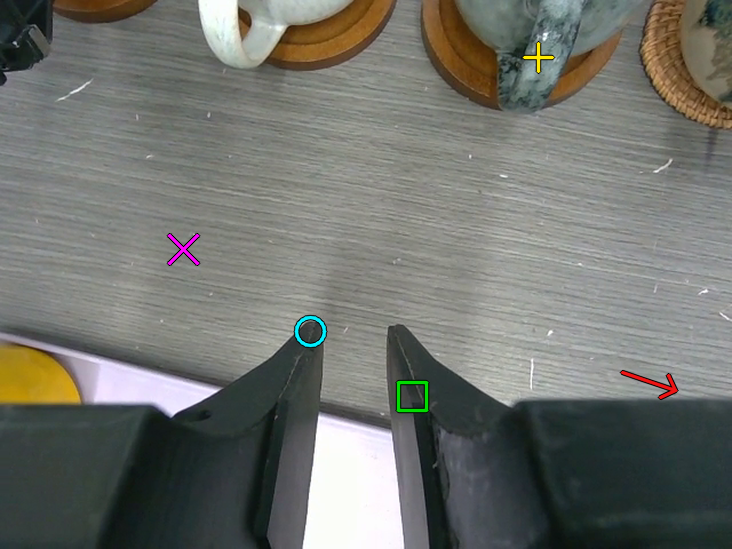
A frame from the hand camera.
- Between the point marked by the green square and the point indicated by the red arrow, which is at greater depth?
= point indicated by the red arrow
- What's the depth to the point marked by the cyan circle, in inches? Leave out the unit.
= 5.3
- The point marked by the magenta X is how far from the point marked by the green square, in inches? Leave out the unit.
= 8.2
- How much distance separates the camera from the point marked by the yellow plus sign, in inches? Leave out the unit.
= 6.7
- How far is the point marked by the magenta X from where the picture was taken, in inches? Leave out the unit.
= 10.2
